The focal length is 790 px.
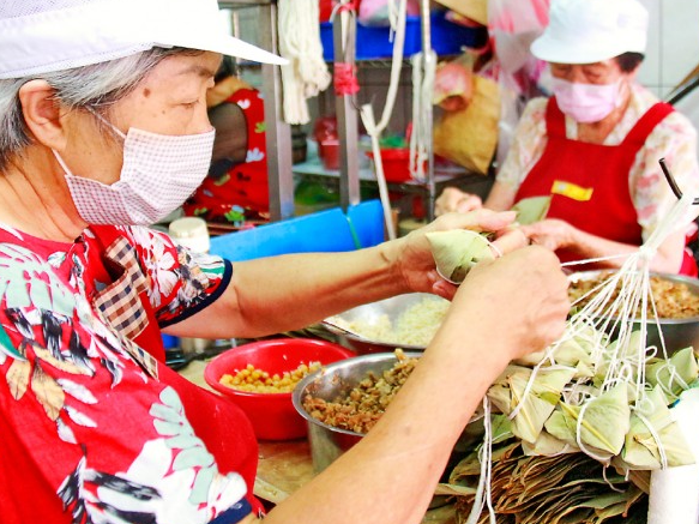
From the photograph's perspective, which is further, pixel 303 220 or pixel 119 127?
pixel 303 220

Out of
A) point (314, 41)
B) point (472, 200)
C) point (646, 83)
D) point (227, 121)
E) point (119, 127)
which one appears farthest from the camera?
point (646, 83)

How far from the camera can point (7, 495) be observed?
41.0 inches

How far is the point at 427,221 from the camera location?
4460mm

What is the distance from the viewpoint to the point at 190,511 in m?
1.04

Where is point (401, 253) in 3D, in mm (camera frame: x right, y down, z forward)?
(121, -20, 1866)

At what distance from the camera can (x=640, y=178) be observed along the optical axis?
323cm

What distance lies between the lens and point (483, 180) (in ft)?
15.8

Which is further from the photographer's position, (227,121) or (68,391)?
(227,121)

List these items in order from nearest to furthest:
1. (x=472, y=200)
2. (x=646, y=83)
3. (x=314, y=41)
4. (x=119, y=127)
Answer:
(x=119, y=127) < (x=472, y=200) < (x=314, y=41) < (x=646, y=83)

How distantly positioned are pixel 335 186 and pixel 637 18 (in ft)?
6.39

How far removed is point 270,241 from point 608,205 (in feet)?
4.67

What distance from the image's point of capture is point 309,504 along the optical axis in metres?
1.08

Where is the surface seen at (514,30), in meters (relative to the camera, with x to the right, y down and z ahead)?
(0.94, -1.32, 4.47)

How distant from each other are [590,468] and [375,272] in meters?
0.67

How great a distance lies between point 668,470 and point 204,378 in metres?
1.16

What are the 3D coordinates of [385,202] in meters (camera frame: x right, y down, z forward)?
(0.15, -0.25, 3.22)

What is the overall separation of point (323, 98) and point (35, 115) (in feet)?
14.5

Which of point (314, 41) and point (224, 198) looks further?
point (224, 198)

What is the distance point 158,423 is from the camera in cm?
108

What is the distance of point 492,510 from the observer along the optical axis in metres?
1.43

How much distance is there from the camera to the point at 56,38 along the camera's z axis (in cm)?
117

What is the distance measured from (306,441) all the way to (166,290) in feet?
1.65
